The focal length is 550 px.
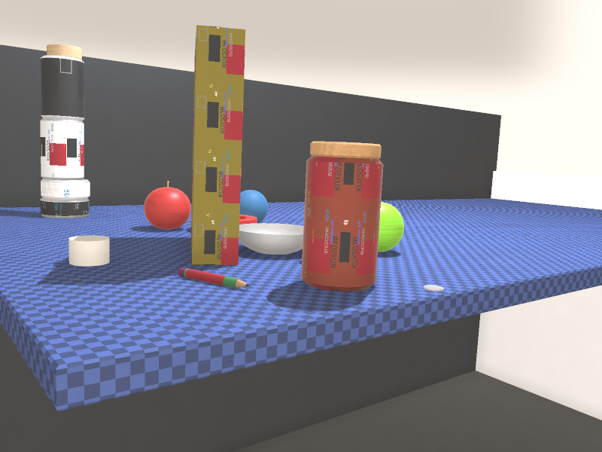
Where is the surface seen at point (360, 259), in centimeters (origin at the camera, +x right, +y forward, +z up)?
(6.0, 54.8, -3.4)

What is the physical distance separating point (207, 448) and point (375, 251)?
116.2 centimetres

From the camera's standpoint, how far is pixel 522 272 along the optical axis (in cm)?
69.7

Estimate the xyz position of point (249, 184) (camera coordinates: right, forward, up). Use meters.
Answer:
(-0.140, 1.480, 0.113)

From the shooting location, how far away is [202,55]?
619 millimetres

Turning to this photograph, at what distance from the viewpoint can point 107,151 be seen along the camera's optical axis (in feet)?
4.072

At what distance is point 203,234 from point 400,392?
5.054ft

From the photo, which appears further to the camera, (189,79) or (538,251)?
(189,79)

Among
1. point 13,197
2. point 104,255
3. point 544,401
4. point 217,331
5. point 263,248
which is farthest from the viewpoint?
point 544,401

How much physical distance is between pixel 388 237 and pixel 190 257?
0.896ft

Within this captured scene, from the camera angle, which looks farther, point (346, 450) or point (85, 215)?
point (346, 450)

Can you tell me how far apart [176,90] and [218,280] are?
0.884 m

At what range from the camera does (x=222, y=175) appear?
64.1 cm

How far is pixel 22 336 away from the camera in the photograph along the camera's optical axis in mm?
414

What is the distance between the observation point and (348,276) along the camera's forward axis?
0.547 metres

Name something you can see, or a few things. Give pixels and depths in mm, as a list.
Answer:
- pen (211, 278): 558 mm
- ball (253, 204): 992 mm
- can (62, 149): 987 mm

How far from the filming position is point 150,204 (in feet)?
2.933

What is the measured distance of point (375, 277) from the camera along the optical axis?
22.51 inches
